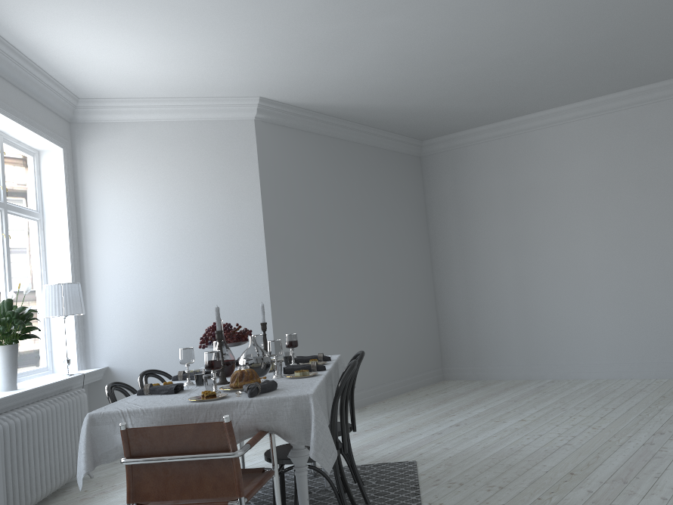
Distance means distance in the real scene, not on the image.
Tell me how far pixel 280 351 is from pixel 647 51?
4.95 metres

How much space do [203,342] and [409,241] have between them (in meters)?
4.95

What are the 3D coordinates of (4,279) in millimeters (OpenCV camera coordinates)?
(-2644, 214, 5347)

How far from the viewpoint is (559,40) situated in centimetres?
594

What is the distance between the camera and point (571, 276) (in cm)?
828

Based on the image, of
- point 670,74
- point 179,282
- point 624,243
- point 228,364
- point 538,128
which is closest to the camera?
point 228,364

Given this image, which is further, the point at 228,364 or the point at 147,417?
the point at 228,364

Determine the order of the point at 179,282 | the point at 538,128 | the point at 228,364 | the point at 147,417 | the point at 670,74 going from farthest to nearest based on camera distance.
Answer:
the point at 538,128 > the point at 670,74 > the point at 179,282 > the point at 228,364 > the point at 147,417

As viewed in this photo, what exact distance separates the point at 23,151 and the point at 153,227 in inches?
51.7

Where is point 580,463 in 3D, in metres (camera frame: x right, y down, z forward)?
(1.64, 1.42, 4.51)

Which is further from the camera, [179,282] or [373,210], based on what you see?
[373,210]

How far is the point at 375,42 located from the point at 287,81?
1097 millimetres

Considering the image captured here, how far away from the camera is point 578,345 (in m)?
8.22

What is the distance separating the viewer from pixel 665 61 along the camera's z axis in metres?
6.83

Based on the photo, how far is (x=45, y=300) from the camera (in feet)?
17.9

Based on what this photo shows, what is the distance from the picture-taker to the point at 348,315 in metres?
7.73

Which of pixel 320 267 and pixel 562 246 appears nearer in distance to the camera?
pixel 320 267

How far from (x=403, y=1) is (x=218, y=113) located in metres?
2.51

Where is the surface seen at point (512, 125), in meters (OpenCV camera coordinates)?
(2.27, -1.63, 8.64)

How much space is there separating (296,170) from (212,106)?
116cm

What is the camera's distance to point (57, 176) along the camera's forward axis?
20.2 feet

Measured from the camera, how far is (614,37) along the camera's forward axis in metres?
5.99

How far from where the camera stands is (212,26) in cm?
496
